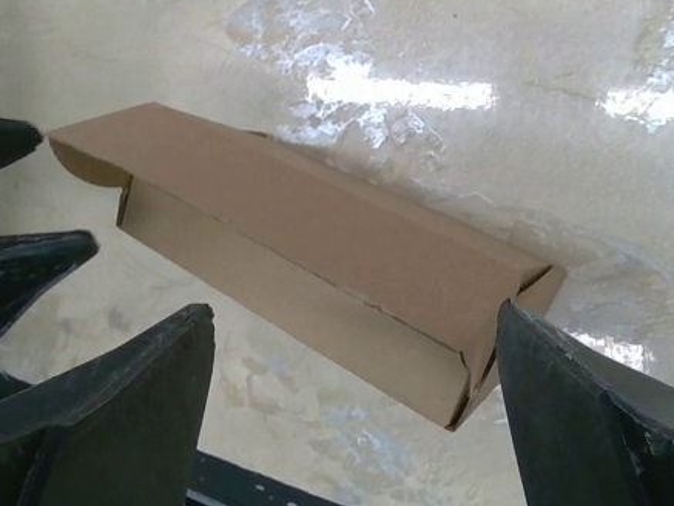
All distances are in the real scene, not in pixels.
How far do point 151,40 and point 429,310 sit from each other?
0.981 feet

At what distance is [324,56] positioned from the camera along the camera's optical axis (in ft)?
1.070

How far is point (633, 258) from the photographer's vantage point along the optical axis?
258 millimetres

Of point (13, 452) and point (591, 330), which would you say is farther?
point (591, 330)

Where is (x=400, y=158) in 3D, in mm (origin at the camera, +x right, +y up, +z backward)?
(32, 48, -309)

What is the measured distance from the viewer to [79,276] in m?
0.443

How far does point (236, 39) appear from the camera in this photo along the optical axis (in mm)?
354

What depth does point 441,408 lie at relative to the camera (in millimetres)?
211

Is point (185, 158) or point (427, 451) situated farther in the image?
point (427, 451)

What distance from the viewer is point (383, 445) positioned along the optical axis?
0.330 m

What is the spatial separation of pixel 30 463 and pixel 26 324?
0.464 m

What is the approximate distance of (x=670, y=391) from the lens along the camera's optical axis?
0.295 feet

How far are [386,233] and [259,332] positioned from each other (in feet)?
0.598

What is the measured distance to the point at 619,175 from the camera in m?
0.258

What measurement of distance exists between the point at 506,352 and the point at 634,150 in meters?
0.162

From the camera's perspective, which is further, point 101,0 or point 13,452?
point 101,0

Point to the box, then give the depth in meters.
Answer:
[315,250], 0.190 meters

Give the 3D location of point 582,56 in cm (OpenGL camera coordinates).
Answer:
(10.8, 8.7, -26.1)
